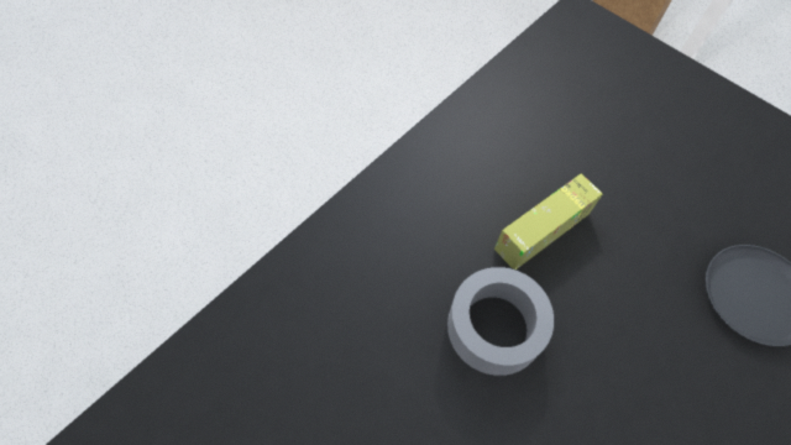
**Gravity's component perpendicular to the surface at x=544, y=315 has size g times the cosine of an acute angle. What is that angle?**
~0°

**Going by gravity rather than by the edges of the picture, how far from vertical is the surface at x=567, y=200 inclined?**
~90°

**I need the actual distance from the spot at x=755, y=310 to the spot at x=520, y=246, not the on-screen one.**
~30 centimetres

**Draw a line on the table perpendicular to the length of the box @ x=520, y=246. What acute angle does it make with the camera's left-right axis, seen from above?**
~50°

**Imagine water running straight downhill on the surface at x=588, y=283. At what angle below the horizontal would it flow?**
~0°

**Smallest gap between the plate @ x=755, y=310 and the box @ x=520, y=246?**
~15 centimetres

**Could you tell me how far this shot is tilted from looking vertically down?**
~28°

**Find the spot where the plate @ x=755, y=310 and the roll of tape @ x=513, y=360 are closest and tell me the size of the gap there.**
~21 centimetres

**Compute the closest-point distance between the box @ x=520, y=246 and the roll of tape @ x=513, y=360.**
~2 centimetres

